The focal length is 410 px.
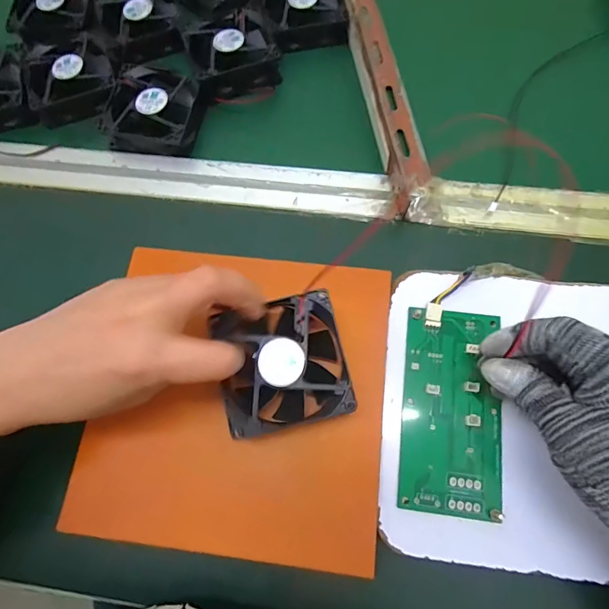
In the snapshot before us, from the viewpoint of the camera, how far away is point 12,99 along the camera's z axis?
1.237 ft

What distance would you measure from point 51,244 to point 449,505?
0.591 meters

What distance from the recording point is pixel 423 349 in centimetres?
29.1

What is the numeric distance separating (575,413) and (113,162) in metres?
0.402

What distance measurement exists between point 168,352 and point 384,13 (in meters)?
0.500

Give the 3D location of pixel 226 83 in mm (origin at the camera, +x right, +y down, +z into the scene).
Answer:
(-73, -205, 380)

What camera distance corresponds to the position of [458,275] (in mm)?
306

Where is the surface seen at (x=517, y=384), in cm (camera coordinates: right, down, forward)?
(12.4, 4.6, 23.8)

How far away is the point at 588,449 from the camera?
0.663 feet

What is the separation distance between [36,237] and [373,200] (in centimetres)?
46.2

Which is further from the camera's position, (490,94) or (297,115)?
(490,94)

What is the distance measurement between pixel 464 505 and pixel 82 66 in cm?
49.1

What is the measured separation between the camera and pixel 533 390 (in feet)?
0.760

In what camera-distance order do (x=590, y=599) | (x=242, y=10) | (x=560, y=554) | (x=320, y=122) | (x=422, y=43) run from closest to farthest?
(x=560, y=554) → (x=590, y=599) → (x=242, y=10) → (x=320, y=122) → (x=422, y=43)

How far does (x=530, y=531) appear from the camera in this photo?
0.846ft

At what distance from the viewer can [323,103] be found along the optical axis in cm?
44.9

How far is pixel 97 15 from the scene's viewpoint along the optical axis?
1.342 ft

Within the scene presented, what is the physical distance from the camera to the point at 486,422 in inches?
10.78

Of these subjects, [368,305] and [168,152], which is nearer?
[368,305]

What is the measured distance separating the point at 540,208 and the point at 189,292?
0.301 m

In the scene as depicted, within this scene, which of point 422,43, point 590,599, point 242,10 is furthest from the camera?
point 422,43

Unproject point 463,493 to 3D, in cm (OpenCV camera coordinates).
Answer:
(10.2, 12.1, 26.2)

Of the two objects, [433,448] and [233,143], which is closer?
[433,448]
